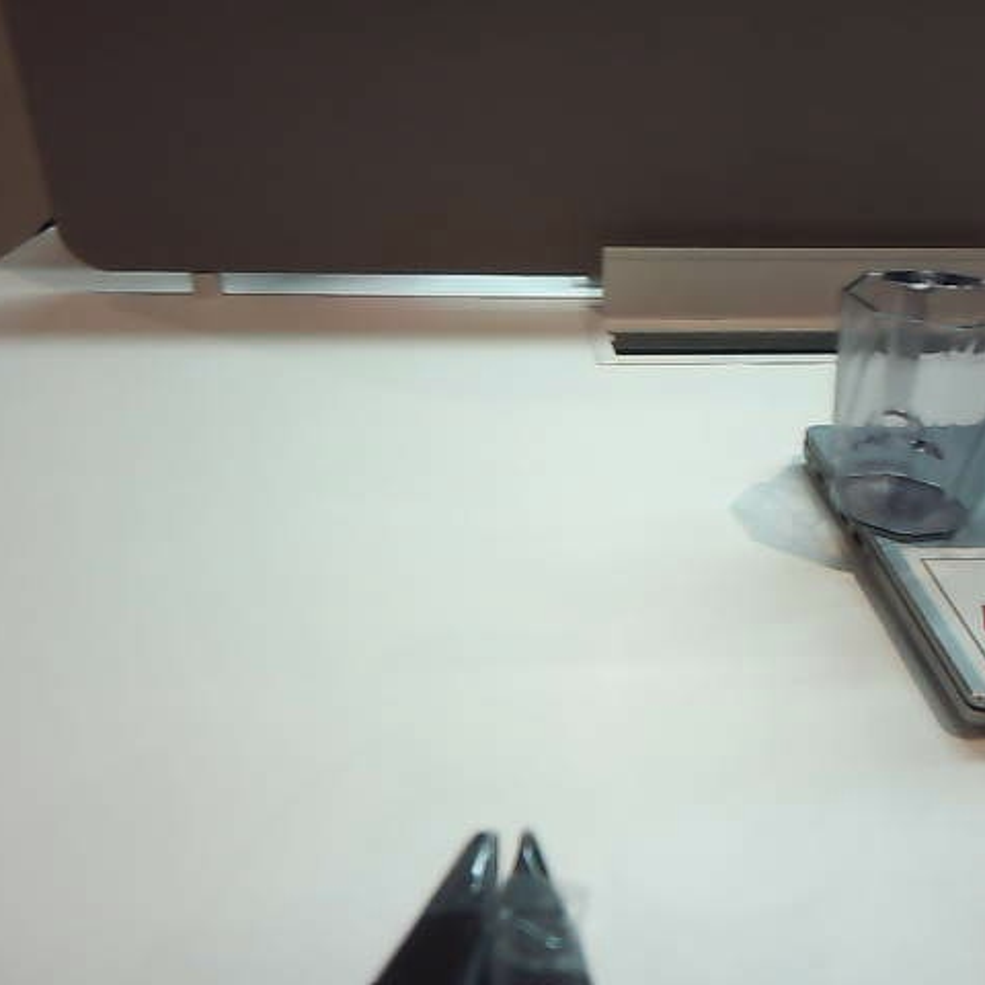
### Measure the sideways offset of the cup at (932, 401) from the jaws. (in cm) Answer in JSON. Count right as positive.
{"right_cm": 15.2}

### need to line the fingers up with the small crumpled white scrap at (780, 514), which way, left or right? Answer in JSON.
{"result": "right"}

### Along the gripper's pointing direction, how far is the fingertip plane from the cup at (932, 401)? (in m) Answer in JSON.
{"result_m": 0.309}

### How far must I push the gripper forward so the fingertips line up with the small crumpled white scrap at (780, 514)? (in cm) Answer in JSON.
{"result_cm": 35.2}

